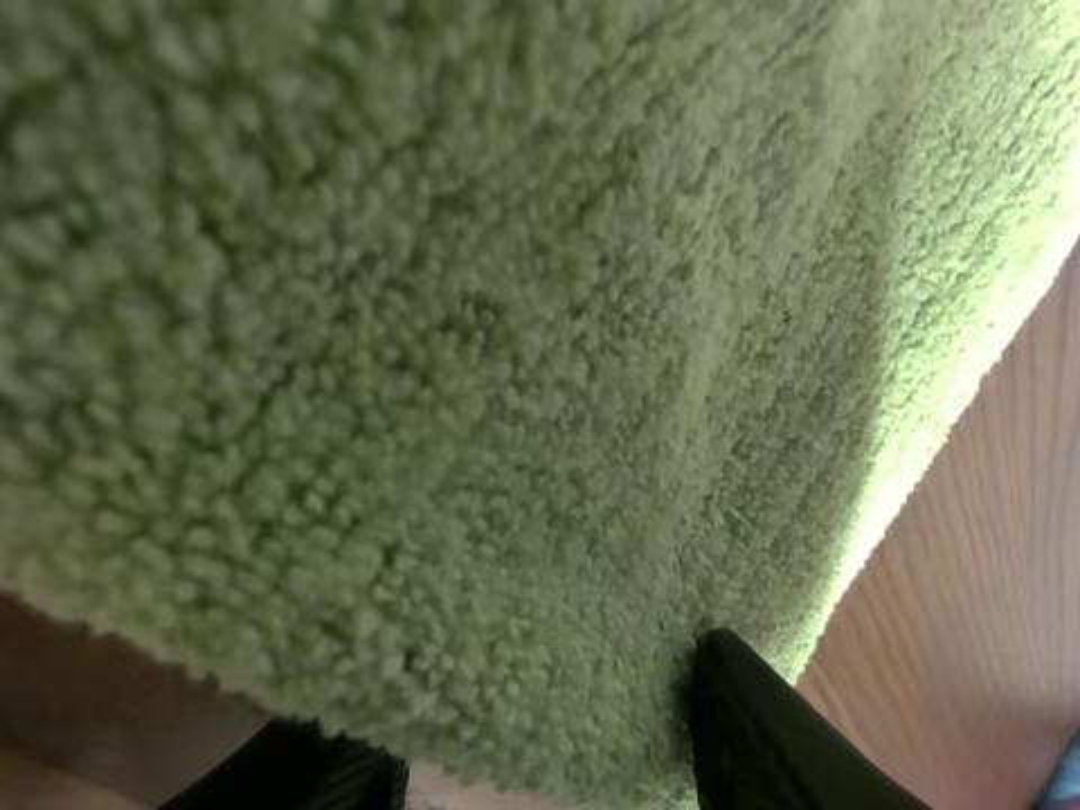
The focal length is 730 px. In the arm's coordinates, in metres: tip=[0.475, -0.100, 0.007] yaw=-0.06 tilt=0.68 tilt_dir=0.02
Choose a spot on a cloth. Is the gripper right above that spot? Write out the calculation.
Cloth: at (412, 336)
Where the gripper would land: (539, 664)
Offset right in the picture ≈ -0.014 m
Offset up in the picture ≈ 0.047 m
Picture right, in the arm's axes = (cos(yaw), sin(yaw)) = (cos(-0.06), sin(-0.06)) = (0.998, -0.060)
Picture up, in the arm's axes = (-sin(yaw), cos(yaw)) = (0.060, 0.998)
Move = offset right * picture right + offset up * picture up = -0.014 * (0.998, -0.060) + 0.047 * (0.060, 0.998) = (-0.011, 0.048) m
Target = tip + move = (0.475, -0.100) + (-0.011, 0.048) = (0.464, -0.052) m
Distance to move = sqrt((-0.011)^2 + 0.048^2) = 0.049 m
Lined up (within 0.02 m)? 0.049 >= 0.02, so no
